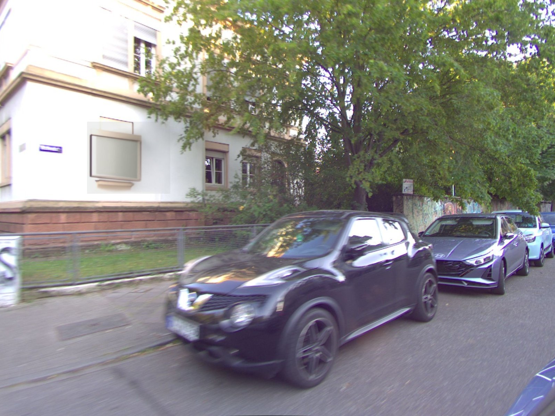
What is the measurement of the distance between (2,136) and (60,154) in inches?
164

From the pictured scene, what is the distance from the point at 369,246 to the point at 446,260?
2698mm

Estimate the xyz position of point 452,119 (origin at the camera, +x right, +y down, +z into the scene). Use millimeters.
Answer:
(5140, -2498, 10185)

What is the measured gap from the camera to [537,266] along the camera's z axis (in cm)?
931

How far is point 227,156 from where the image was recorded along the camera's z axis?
50.4ft

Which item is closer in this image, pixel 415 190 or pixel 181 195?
pixel 181 195

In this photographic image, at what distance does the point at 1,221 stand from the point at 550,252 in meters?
17.9

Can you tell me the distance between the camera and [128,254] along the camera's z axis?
390 inches

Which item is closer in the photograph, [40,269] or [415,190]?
[40,269]

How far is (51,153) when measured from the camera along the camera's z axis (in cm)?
962

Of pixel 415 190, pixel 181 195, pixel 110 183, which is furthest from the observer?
pixel 415 190

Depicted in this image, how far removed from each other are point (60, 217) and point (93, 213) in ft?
2.91

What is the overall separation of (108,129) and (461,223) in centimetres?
1052

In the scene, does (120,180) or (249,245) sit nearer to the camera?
(249,245)

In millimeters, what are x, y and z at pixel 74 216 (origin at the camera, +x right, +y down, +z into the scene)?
(-5945, 223, 9956)

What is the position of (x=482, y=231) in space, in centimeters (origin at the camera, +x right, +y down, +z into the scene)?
(458, 51, 779)

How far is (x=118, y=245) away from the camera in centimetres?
1080

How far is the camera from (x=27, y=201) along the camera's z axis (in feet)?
30.0

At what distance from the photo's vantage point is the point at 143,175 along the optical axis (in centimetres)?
1191

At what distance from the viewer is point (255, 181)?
1325 cm

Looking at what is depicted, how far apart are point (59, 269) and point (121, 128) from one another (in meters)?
5.22

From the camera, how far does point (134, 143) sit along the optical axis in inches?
460

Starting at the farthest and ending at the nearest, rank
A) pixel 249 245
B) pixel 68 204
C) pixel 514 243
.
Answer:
pixel 68 204 > pixel 514 243 > pixel 249 245
